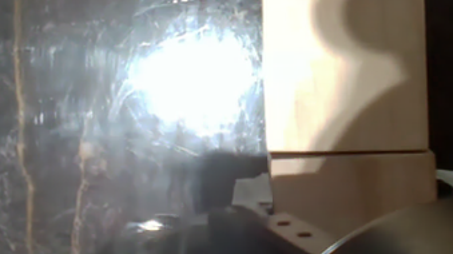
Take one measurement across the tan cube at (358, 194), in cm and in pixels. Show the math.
Actual span ≈ 4.9 cm
Edges: (274, 199), (436, 190)
Apparent span = √((436 − 274)² + (199 − 190)²) = 162 px
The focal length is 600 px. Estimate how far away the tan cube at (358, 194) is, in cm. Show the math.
Depth = focal length × actual span ÷ apparent span = 600 × 4.9 ÷ 162 = 18.1 cm
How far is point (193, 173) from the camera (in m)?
0.23
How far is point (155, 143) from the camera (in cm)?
23.4
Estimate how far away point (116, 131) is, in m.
0.23
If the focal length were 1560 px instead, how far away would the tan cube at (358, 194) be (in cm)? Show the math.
Depth = focal length × actual span ÷ apparent span = 1560 × 4.9 ÷ 162 = 47.2 cm
